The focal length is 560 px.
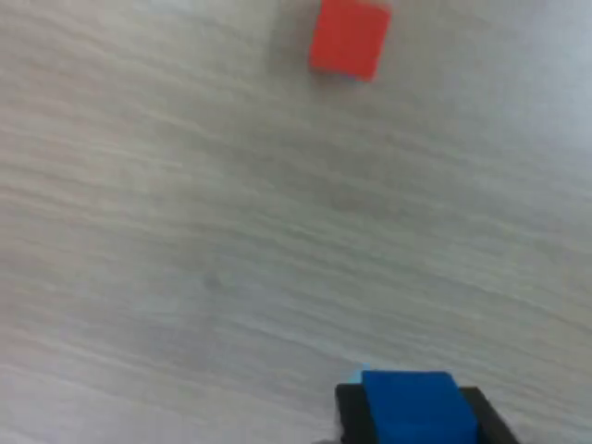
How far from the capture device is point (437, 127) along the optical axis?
24.3cm

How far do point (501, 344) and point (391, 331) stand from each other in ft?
0.176

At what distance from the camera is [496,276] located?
0.265m

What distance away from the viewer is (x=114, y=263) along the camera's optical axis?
0.267m

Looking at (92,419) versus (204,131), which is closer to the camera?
(204,131)

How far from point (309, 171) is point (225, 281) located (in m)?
0.067

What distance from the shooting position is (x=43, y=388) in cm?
29.1

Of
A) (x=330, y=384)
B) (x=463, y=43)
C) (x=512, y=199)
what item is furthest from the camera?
(x=330, y=384)

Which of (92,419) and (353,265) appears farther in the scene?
(92,419)

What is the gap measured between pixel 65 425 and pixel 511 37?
11.13 inches

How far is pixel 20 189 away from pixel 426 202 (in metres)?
0.182

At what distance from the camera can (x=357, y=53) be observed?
20.8 cm

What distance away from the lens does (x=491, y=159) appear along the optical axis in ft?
0.811

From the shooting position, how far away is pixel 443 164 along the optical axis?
248 millimetres

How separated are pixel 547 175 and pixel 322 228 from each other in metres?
0.101

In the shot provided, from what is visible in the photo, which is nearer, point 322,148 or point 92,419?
point 322,148

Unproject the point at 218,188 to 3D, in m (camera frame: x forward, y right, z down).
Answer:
(0.254, -0.034, -0.016)

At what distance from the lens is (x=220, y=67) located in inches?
9.31

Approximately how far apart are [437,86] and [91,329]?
0.198 metres

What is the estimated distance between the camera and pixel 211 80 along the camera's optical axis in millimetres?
238

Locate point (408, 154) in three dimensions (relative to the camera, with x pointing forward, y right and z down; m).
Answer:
(0.247, 0.050, -0.030)

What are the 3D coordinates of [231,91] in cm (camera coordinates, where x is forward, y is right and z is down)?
(24.0, -2.7, -5.6)

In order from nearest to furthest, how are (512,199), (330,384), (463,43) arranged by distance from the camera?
(463,43) → (512,199) → (330,384)
